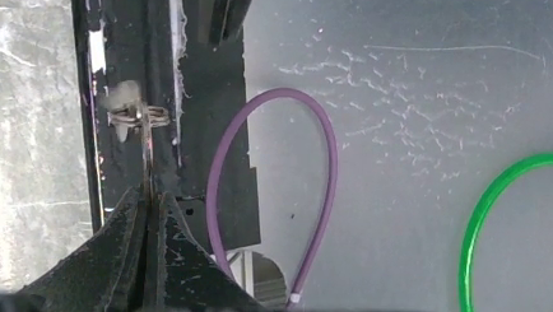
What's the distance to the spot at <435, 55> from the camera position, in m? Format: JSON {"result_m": 0.501}
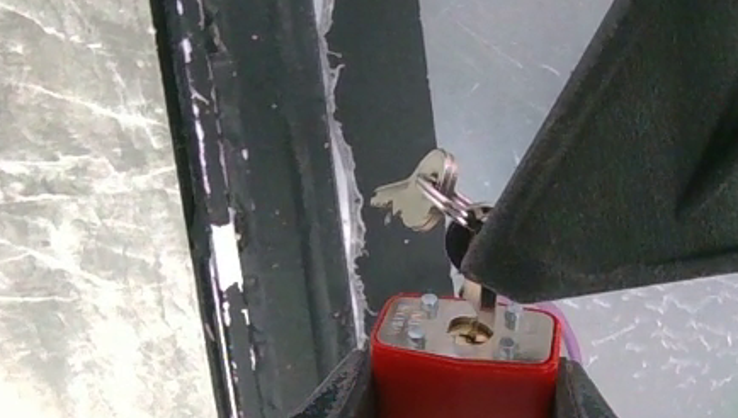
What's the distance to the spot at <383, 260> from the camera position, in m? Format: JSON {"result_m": 0.378}
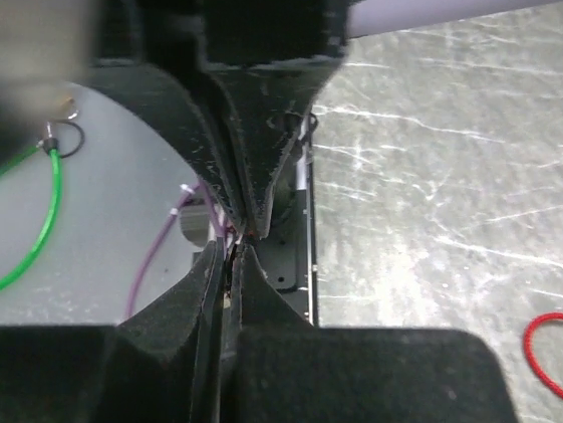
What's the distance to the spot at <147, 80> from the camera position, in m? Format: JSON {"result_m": 0.077}
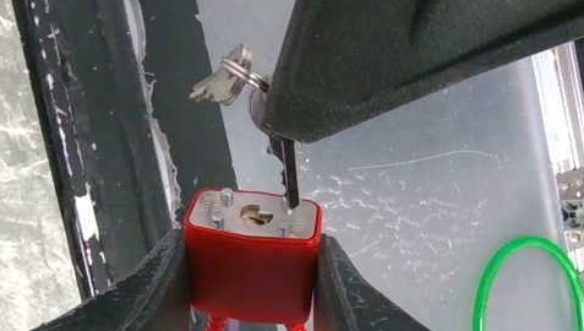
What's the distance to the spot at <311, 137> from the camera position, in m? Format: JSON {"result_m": 0.113}
